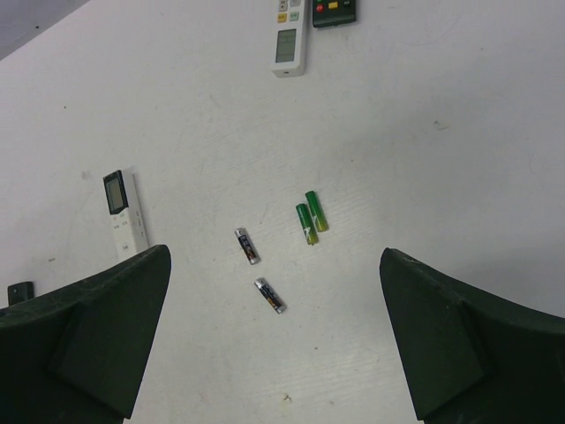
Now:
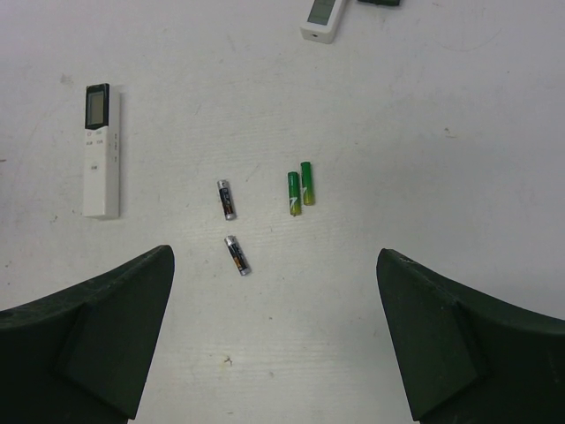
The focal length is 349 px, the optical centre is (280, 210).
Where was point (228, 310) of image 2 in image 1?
[275, 349]
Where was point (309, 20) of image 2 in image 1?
[277, 61]
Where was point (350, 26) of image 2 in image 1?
[317, 53]
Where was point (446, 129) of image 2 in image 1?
[435, 122]
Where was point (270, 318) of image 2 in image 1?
[316, 348]
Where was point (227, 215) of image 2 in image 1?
[251, 260]
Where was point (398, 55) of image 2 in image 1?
[369, 65]
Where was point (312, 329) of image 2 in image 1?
[358, 350]
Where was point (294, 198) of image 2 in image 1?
[307, 228]
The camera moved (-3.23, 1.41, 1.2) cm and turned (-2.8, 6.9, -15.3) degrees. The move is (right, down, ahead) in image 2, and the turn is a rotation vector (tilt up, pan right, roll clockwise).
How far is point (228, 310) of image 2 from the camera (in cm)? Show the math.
In image 1: (275, 349)
Lens distortion: small
With the camera's turn undone = (275, 349) rotated by (2.8, -6.9, 15.3) degrees = (199, 320)
Parallax in x = 199 − 228 = -29 px
Pixels from centre = 199 − 280 = -81 px
Depth = (focal length × move right − pixels from centre × move ahead) / parallax = (349 × (-3.23) − (-81) × 1.2) / (-29) = (-1127.27 − (-97.2)) / (-29) = -1030.07 / (-29) = 35.5 cm
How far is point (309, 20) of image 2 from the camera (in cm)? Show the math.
In image 1: (277, 61)
Lens distortion: small
With the camera's turn undone = (277, 61) rotated by (2.8, -6.9, 15.3) degrees = (278, 39)
Parallax in x = 278 − 309 = -31 px
Pixels from centre = 278 − 280 = -2 px
Depth = (focal length × move right − pixels from centre × move ahead) / parallax = (349 × (-3.23) − (-2) × 1.2) / (-31) = (-1127.27 − (-2.4)) / (-31) = -1124.87 / (-31) = 36.3 cm
